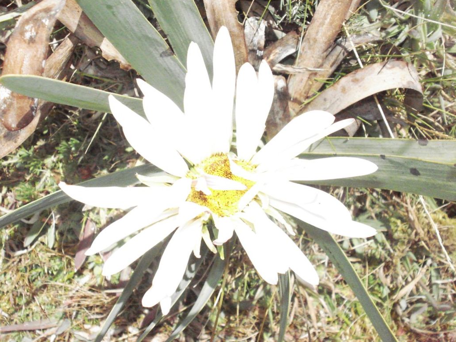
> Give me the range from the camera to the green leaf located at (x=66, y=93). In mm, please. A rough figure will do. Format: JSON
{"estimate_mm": 124}
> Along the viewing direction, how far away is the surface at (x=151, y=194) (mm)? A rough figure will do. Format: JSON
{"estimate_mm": 126}
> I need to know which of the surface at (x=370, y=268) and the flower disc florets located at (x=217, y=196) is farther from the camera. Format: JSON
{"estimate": "surface at (x=370, y=268)"}
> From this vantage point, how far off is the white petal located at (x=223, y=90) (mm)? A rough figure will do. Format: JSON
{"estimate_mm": 127}
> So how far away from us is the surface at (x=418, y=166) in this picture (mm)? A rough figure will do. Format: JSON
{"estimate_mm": 128}
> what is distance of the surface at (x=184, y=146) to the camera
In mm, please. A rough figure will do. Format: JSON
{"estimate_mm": 132}
